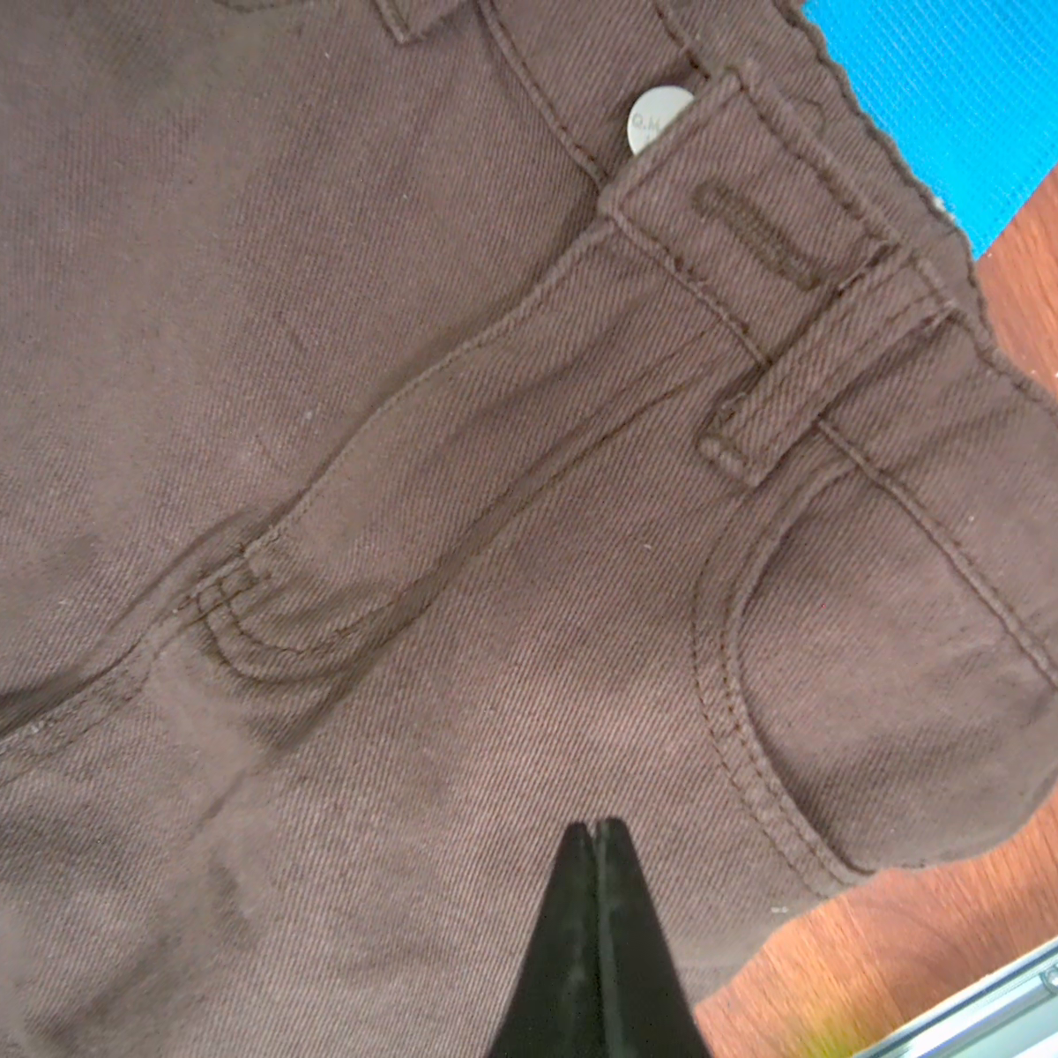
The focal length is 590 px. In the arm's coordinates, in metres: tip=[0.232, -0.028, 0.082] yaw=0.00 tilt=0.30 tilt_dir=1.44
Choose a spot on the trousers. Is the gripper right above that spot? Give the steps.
Trousers: at (402, 479)
Where the gripper would land: (588, 769)
Offset right in the image ≈ -0.040 m
Offset up in the image ≈ 0.051 m
Image right, in the arm's axes = (cos(yaw), sin(yaw)) = (cos(0.00), sin(0.00)) = (1.000, 0.000)
Image up, in the arm's axes = (-sin(yaw), cos(yaw)) = (0.000, 1.000)
Move = offset right * image right + offset up * image up = -0.040 * (1.000, 0.000) + 0.051 * (0.000, 1.000) = (-0.040, 0.051) m
Target = tip + move = (0.232, -0.028) + (-0.040, 0.051) = (0.192, 0.023) m
Length of the move = sqrt((-0.040)^2 + 0.051^2) = 0.065 m
Lined up (within 0.02 m)? 0.065 >= 0.02, so no
